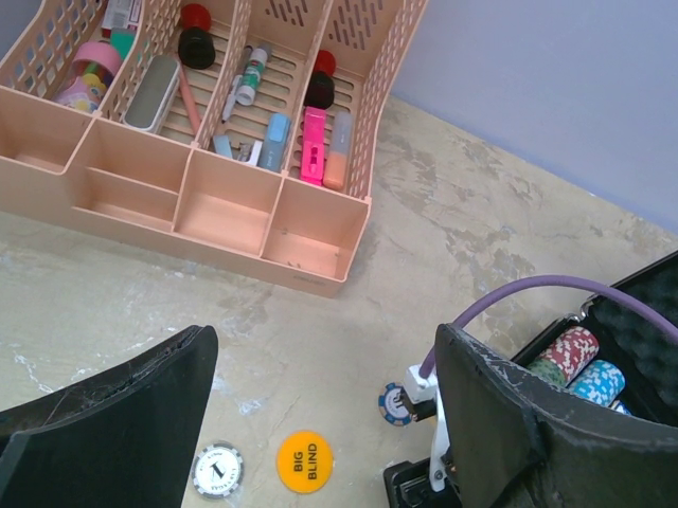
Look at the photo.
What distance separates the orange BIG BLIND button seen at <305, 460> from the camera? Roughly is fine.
39 centimetres
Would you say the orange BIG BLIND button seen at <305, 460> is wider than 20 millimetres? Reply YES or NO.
YES
